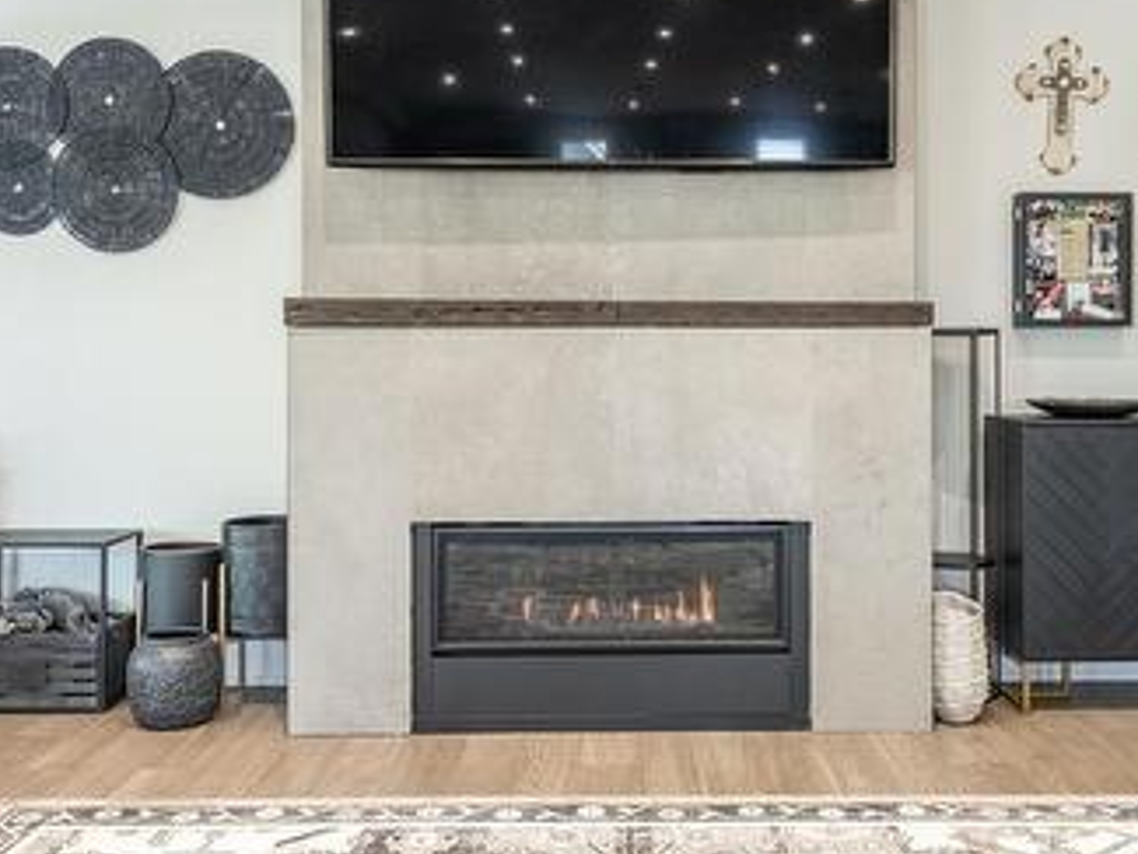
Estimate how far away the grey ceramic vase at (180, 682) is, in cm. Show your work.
Endpoints: (126, 682), (223, 682)
Actual size ≈ 29.8 cm
Size in pixels = 223 - 126 = 97 px
Focal length ≈ 1180 px
Depth = focal length × actual size / size in pixels = 1180 × 29.8 / 97 = 362.5 cm
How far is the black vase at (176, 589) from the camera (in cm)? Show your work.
Endpoints: (181, 540), (181, 636)
Actual size ≈ 31.2 cm
Size in pixels = 636 - 540 = 96 px
Depth = focal length × actual size / size in pixels = 1180 × 31.2 / 96 = 383.5 cm
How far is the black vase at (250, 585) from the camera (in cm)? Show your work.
Endpoints: (255, 515), (254, 640)
Actual size ≈ 40.3 cm
Size in pixels = √((255 - 254)² + (640 - 515)²) = 125 px
Depth = focal length × actual size / size in pixels = 1180 × 40.3 / 125 = 380.4 cm
